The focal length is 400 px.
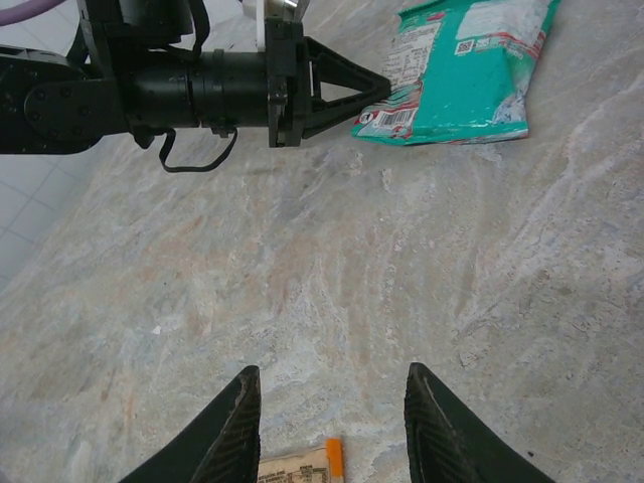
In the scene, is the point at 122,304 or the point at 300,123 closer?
the point at 300,123

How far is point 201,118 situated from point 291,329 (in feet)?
0.547

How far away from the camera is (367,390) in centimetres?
23.1

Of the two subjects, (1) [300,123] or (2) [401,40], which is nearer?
(1) [300,123]

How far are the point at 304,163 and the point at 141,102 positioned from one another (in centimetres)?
15.0

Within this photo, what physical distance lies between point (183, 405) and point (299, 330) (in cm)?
11.1

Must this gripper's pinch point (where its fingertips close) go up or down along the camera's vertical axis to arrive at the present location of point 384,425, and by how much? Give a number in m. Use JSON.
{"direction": "down", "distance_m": 0.066}

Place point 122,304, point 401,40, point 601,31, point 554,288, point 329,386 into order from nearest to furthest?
point 554,288, point 329,386, point 601,31, point 401,40, point 122,304

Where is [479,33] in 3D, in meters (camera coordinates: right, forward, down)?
(0.113, 0.286, -0.153)

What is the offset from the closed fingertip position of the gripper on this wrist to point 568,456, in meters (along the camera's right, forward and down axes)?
(0.104, 0.075, 0.059)

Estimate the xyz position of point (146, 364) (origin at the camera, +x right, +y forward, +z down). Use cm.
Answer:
(-15.7, 34.2, 10.7)

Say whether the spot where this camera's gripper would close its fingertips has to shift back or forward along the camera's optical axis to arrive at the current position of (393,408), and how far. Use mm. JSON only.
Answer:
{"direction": "forward", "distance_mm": 123}

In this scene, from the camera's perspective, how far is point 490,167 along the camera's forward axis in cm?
26.4

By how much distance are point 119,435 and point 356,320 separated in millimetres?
223

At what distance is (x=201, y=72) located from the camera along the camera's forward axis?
26.8 centimetres

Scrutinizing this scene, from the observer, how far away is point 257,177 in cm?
39.9

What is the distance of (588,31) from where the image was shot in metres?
0.279

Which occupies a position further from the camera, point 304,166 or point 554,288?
point 304,166

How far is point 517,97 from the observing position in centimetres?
27.1

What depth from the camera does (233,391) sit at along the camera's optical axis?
0.078 meters

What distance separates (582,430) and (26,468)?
0.444 meters

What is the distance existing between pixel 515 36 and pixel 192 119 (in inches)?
9.39

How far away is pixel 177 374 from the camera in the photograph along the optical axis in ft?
1.039

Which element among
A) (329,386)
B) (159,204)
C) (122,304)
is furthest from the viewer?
(159,204)

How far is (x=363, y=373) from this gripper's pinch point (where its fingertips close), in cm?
15.0

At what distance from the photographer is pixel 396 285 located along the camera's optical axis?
0.840ft

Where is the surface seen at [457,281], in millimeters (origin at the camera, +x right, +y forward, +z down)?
(79, 236, 23)
